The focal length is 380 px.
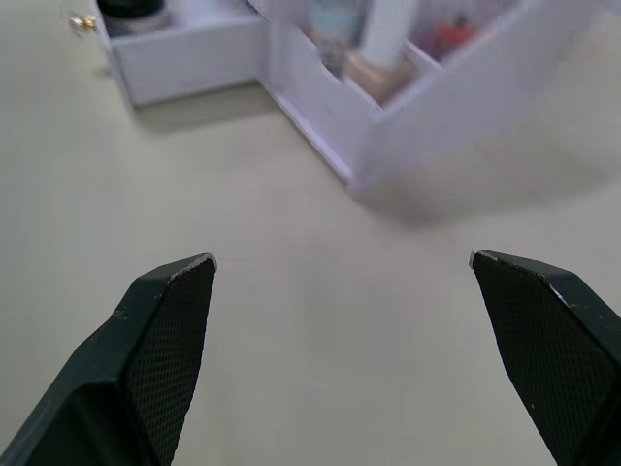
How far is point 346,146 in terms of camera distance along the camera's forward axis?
0.841ft

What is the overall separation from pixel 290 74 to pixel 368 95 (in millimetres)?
84

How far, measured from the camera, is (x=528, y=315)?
77mm

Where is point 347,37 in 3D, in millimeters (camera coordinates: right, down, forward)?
(24, -126, 245)

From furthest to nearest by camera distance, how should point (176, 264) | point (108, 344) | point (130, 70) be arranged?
point (130, 70)
point (176, 264)
point (108, 344)

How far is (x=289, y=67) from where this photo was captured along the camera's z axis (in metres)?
0.279

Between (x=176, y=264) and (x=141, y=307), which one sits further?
(x=176, y=264)

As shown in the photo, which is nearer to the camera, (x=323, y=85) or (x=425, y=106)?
(x=425, y=106)

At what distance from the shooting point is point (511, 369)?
0.084 m

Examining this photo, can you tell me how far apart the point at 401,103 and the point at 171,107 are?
0.174m

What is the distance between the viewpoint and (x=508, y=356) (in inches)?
3.38

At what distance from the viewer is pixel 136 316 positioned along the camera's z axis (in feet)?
0.210

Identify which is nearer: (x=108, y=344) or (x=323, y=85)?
(x=108, y=344)

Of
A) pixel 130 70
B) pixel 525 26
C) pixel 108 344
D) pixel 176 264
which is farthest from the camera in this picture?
pixel 130 70

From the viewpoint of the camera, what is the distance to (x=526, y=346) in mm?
78

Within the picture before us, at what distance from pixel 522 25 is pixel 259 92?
189mm

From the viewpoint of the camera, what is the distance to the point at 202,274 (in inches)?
3.65

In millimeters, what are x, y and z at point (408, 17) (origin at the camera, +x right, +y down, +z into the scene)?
(53, -116, 203)

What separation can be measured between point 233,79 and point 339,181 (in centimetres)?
11.6

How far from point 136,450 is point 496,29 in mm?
234

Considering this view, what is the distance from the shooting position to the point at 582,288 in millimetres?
70

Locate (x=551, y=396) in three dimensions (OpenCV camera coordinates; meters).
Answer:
(0.045, 0.030, 0.070)

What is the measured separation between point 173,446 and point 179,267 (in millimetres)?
35
